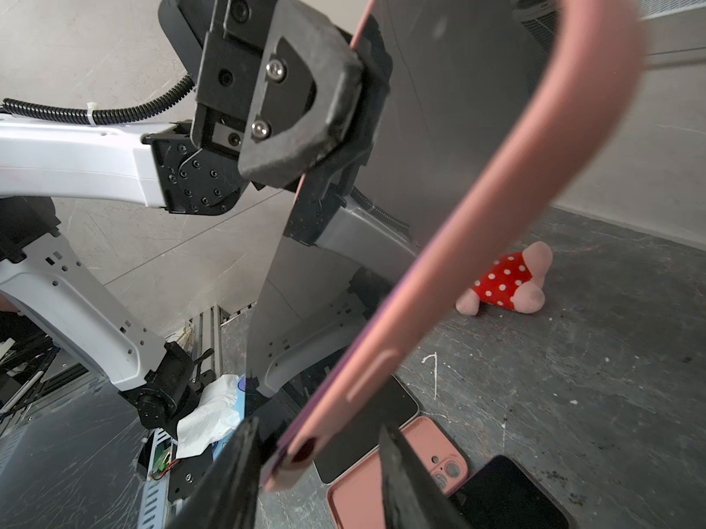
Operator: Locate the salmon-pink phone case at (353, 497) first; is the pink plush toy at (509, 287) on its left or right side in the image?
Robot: right
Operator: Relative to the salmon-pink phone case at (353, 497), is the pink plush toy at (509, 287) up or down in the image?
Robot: up
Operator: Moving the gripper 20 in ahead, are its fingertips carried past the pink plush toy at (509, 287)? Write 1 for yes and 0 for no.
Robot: 1
